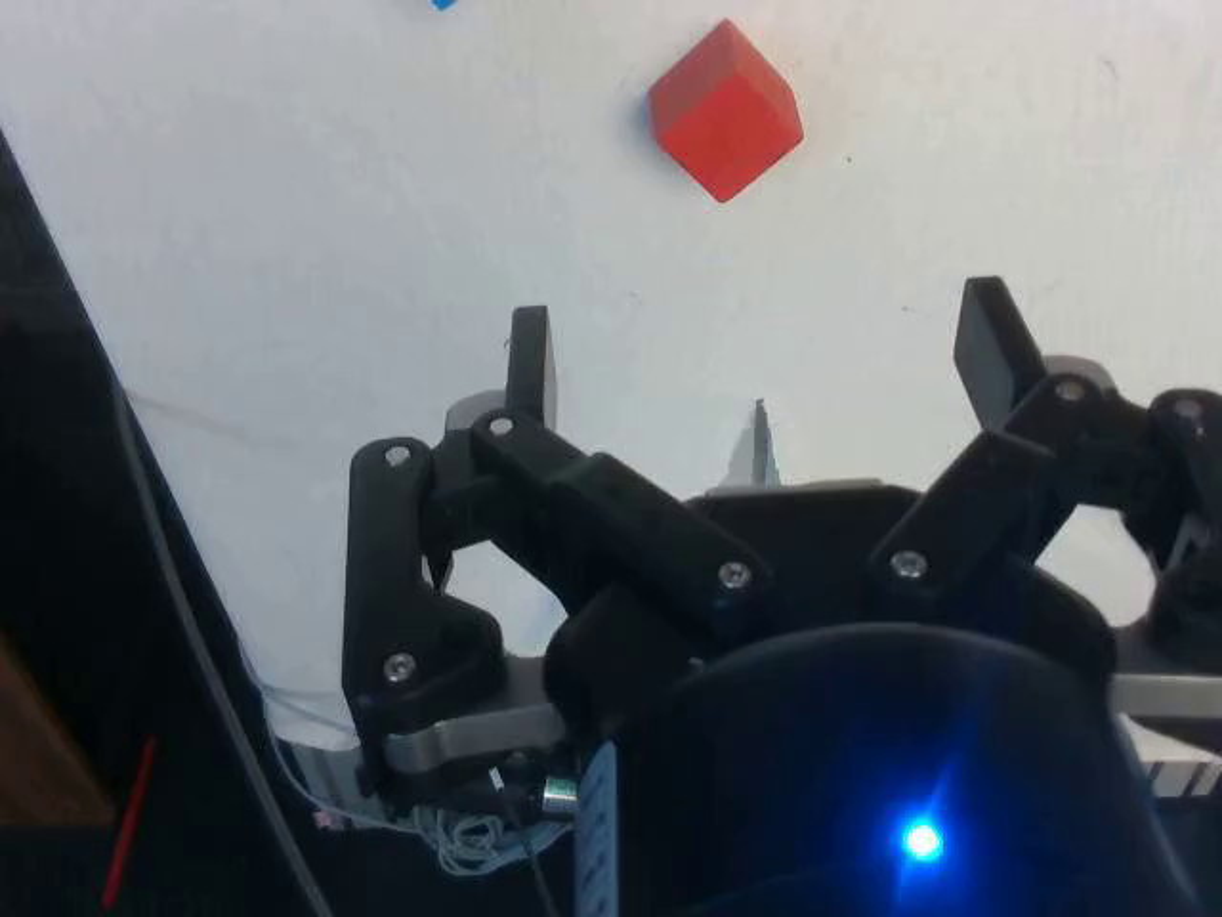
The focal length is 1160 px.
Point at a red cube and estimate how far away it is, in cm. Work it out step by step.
Position in the image: (722, 109)
Opposite edges: (677, 63), (770, 166)
Apparent size = √((770 − 677)² + (166 − 63)²) = 139 px
Actual size ≈ 6.7 cm
Depth = focal length × actual size ÷ apparent size = 1160 × 6.7 ÷ 139 = 55.9 cm
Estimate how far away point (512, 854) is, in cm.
104.9
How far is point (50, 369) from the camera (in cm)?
157.3
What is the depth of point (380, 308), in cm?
65.3
